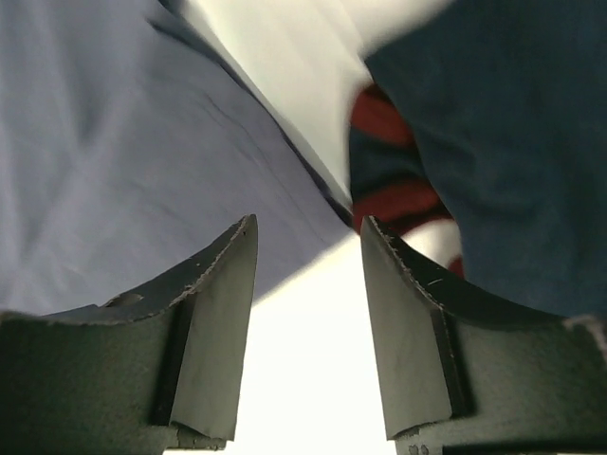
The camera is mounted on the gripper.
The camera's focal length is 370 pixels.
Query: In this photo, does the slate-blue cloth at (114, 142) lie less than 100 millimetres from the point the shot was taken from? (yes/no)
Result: No.
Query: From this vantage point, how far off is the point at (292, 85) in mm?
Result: 198 millimetres.
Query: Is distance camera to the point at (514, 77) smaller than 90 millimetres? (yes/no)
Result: No.
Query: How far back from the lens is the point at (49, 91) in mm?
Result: 237 millimetres.
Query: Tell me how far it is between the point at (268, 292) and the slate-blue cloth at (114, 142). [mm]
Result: 139 millimetres.
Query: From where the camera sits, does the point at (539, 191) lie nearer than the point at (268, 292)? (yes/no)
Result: Yes.
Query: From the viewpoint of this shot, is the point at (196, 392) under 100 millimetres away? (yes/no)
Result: Yes.
